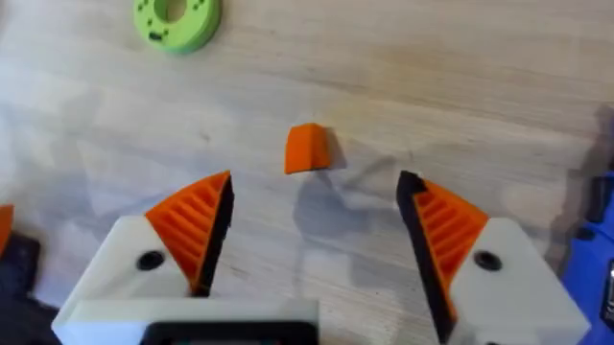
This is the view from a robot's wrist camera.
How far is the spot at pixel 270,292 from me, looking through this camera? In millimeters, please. 347 mm
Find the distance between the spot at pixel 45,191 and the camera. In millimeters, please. 408 mm
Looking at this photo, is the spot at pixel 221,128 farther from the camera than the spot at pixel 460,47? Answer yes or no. yes
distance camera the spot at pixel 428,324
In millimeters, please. 313 mm
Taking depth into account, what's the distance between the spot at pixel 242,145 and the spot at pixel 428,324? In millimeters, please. 241 mm
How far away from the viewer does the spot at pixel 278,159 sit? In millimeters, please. 342 mm
